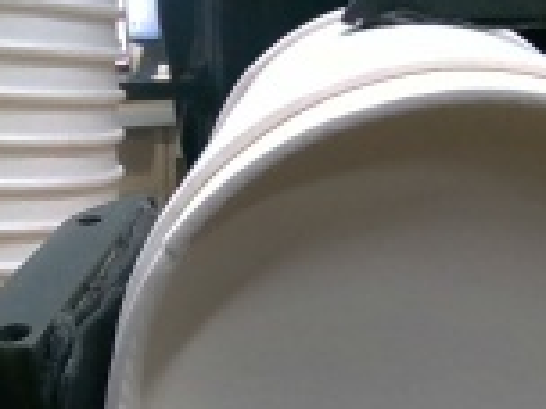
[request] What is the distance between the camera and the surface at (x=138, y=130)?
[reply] 197.8 cm
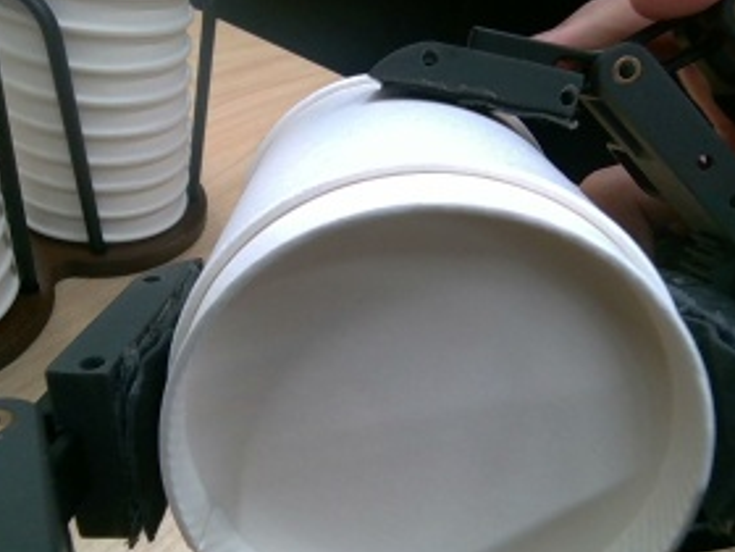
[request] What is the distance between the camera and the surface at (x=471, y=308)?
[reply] 6.7 cm
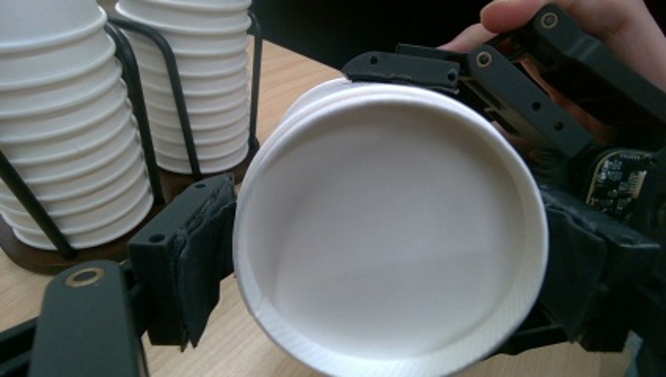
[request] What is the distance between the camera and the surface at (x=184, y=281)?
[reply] 6.9 cm
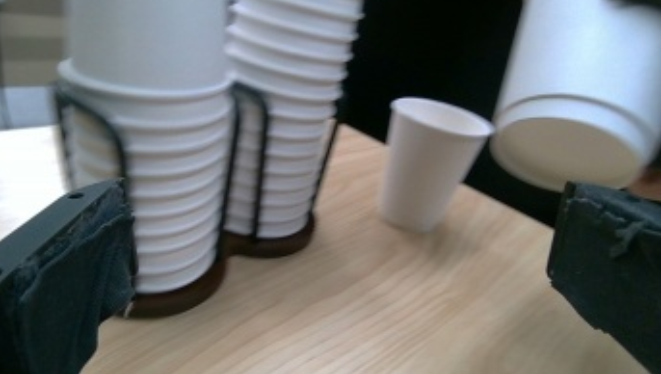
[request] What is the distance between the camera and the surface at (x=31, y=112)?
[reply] 181.7 cm
